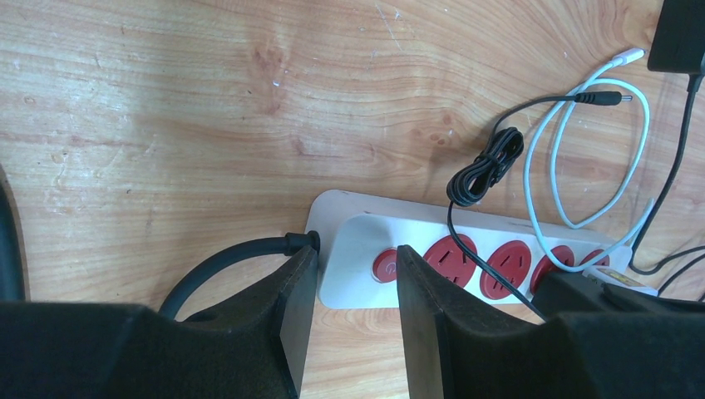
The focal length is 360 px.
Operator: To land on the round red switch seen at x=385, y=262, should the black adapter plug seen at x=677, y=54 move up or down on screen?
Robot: down
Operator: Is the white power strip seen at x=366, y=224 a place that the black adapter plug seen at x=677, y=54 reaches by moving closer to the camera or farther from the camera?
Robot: closer
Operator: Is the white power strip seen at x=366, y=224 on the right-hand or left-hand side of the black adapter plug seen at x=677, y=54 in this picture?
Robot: left
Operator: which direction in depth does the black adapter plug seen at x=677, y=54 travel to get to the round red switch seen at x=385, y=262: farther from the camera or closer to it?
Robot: closer
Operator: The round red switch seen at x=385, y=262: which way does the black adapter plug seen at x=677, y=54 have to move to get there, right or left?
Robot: left
